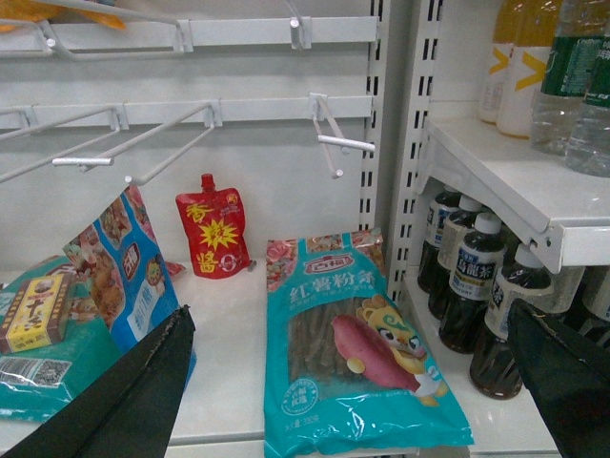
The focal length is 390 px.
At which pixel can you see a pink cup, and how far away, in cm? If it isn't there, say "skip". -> skip
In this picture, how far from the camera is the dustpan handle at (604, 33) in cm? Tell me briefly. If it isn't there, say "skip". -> skip
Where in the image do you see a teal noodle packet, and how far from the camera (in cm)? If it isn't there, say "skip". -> (357, 343), 44.7 centimetres
